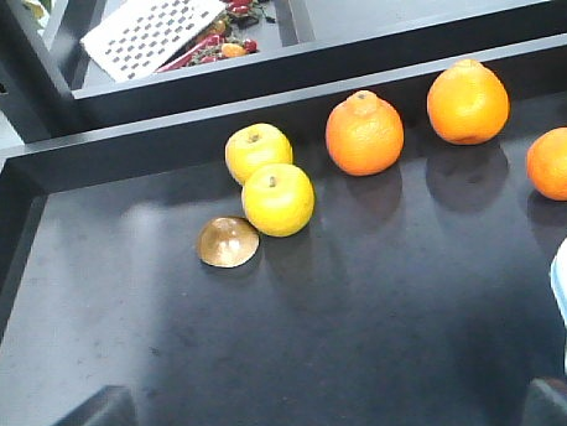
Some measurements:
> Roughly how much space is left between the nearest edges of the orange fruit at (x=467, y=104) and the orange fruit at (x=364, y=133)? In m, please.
0.033 m
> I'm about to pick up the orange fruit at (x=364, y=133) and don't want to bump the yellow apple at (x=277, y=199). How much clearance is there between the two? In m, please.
0.054 m
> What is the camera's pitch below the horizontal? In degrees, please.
43°
